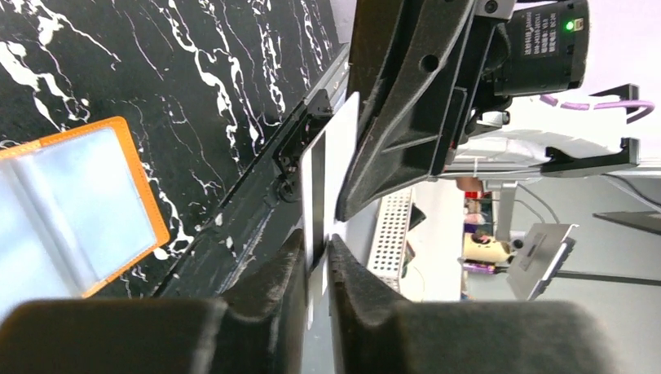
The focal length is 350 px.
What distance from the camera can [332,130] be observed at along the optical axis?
0.124 meters

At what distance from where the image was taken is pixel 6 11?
18.8 centimetres

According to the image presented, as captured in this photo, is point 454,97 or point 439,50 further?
point 454,97

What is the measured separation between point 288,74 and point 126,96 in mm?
263

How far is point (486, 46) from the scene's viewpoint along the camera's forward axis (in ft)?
0.608

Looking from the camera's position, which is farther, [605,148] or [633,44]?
[633,44]

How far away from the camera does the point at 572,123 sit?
0.376 meters

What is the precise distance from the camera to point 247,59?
39.7cm

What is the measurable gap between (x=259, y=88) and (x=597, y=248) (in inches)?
104.76

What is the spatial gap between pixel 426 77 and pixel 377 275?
70.2cm

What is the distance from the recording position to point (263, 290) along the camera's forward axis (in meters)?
0.080

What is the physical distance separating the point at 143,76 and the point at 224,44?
11.4cm

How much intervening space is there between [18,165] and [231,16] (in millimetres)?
259

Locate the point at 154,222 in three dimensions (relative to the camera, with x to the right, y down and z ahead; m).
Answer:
(-0.139, 0.028, 0.273)

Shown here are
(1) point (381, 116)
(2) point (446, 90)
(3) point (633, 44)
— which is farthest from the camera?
(3) point (633, 44)

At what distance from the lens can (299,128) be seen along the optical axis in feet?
1.643

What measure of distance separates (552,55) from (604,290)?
2732 mm

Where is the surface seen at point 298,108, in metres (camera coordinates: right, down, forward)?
(-0.047, -0.115, 0.520)

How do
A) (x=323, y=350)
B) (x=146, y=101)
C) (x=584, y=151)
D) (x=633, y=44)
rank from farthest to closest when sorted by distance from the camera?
(x=633, y=44), (x=323, y=350), (x=584, y=151), (x=146, y=101)

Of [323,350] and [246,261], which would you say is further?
[323,350]

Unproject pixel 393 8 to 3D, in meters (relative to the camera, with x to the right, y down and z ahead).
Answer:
(0.030, -0.085, 0.169)

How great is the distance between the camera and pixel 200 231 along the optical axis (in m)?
0.332

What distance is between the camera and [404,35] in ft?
0.558
